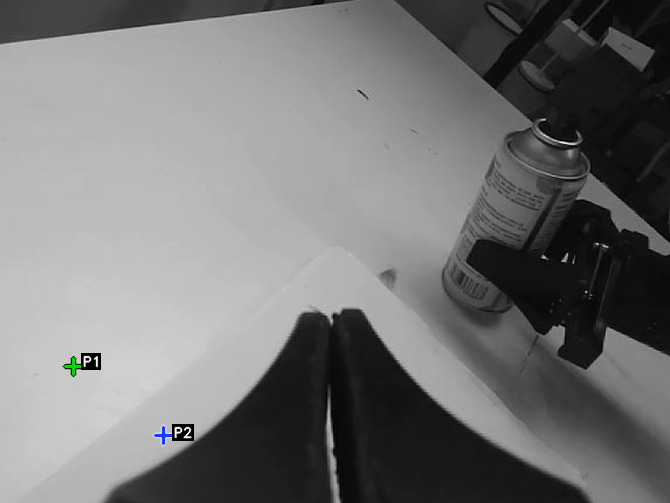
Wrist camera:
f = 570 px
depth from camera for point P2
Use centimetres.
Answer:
27.8 centimetres
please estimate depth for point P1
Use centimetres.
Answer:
27.8 centimetres
